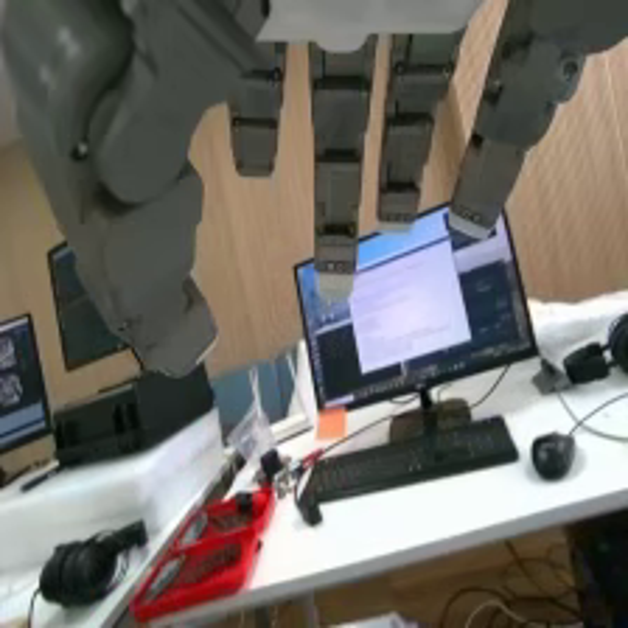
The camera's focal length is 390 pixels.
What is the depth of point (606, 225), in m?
2.261
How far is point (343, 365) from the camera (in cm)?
100.7
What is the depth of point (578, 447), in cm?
67.3
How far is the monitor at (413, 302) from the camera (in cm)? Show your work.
Physical size ≈ 52.2 cm
Edges: (308, 331), (516, 275)
Size in pixels = √((516 − 308)² + (331 − 275)²) = 215 px
Distance from the camera = focal length × physical size ÷ size in pixels = 390 × 52.2 ÷ 215 = 94.7 cm
